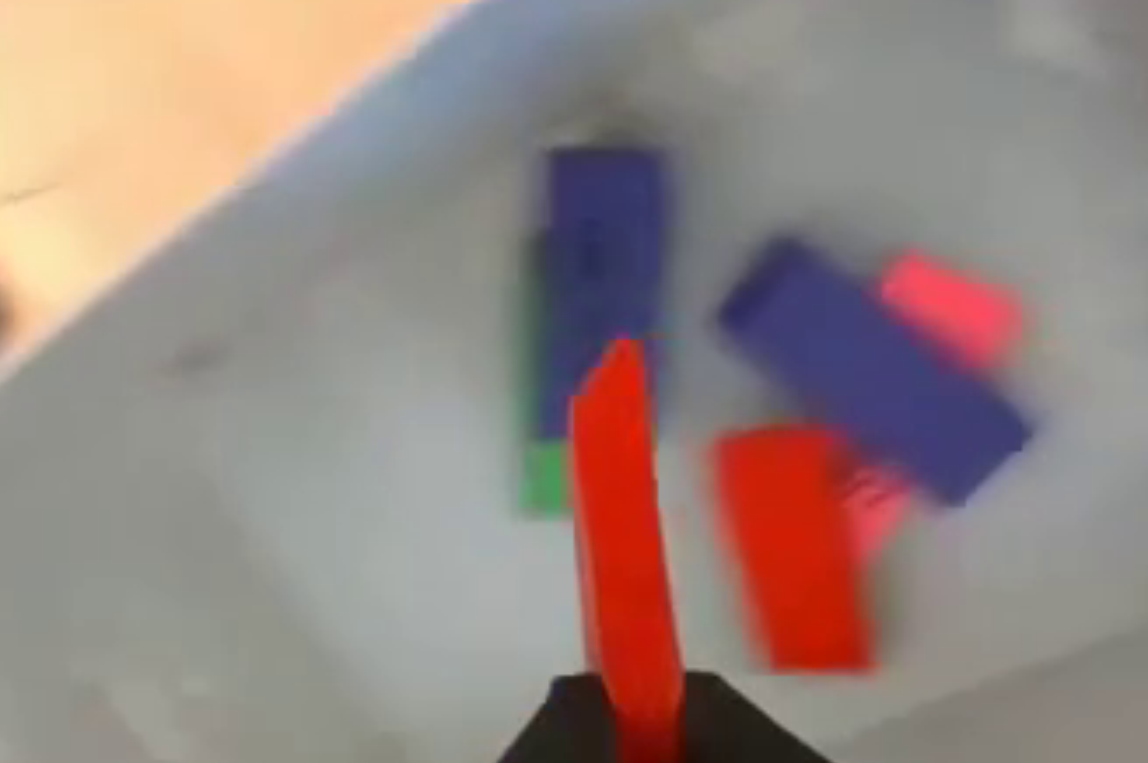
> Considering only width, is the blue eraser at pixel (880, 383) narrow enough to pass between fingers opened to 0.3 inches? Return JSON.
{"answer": false}
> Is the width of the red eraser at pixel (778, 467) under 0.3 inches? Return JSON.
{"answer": false}
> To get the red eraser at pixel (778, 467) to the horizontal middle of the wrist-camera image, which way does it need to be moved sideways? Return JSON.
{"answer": "left"}
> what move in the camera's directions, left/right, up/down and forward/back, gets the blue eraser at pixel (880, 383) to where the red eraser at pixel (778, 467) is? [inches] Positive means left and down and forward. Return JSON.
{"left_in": 0.5, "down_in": 0.5, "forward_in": 0.4}
